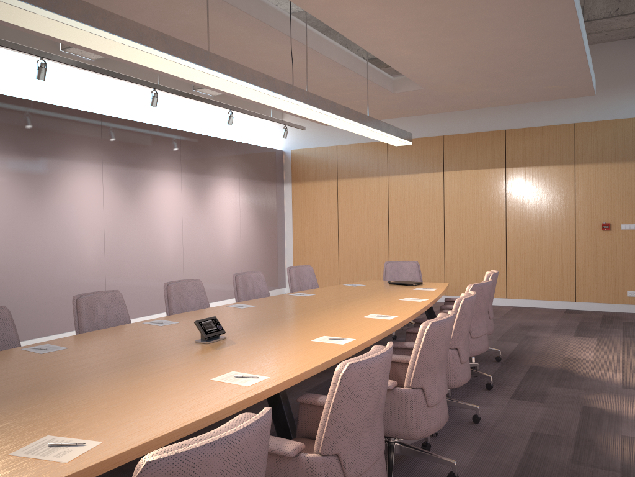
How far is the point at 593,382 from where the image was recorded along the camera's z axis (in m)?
4.99

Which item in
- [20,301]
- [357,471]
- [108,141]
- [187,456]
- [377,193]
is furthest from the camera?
[377,193]

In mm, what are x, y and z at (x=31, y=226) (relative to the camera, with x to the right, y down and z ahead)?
(-3484, -148, 6710)

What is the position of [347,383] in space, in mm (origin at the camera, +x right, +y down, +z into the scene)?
(114, 549, 2084)

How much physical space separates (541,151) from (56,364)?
8.37m

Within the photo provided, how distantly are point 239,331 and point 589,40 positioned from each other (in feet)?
25.4

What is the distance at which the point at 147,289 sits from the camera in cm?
834

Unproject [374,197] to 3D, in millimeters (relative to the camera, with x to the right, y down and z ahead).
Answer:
(1103, -789, 10687)

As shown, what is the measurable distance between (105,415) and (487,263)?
8466 mm

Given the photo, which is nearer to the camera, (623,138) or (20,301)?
(20,301)

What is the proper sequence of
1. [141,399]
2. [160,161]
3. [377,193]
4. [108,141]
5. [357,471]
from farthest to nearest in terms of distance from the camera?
[377,193] > [160,161] > [108,141] > [141,399] > [357,471]

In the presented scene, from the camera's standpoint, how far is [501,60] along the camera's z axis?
5565 mm

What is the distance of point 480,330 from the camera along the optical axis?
15.7 feet

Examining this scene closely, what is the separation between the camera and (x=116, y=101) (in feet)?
27.1

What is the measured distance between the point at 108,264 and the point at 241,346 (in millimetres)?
5075

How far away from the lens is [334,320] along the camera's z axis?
414 centimetres

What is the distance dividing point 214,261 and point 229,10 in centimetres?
604

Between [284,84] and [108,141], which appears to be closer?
[284,84]

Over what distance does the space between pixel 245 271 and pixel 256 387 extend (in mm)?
8117

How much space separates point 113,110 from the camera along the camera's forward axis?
323 inches

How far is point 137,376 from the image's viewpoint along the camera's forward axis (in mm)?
2684

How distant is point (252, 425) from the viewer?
4.79 feet

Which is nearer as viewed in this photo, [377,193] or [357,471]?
[357,471]
